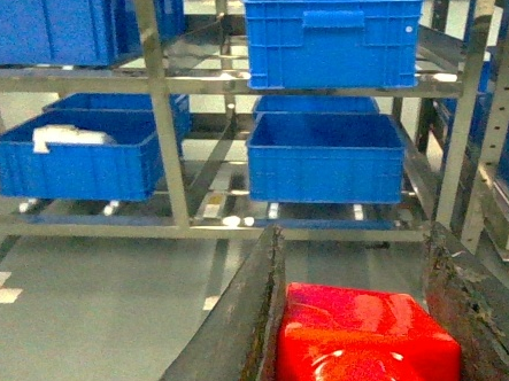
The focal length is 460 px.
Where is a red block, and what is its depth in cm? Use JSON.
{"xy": [364, 344], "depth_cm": 7.4}
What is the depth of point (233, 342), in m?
0.064
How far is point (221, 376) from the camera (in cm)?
6.1
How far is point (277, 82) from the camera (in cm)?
85.6
